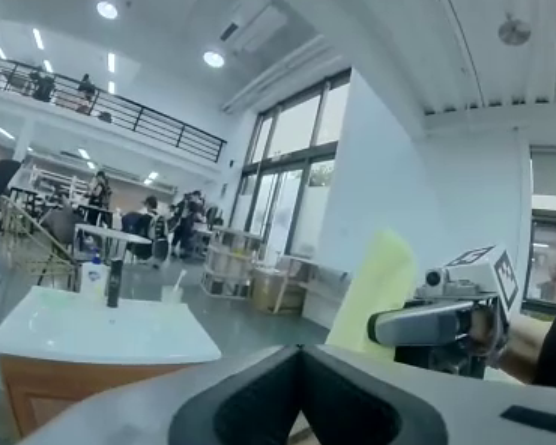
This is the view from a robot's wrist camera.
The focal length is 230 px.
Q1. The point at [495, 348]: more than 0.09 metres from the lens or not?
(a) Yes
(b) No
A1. a

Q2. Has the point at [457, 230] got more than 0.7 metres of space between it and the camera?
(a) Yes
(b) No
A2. a

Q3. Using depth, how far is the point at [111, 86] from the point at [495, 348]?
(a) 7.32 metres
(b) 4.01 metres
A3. a

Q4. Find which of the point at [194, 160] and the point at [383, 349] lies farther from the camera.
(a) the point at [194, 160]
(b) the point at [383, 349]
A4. a

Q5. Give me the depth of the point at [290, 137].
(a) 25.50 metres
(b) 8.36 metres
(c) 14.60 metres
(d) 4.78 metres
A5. d

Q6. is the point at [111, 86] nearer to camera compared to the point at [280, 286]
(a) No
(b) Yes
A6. a

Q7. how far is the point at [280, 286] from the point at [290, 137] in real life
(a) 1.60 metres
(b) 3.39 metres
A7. b

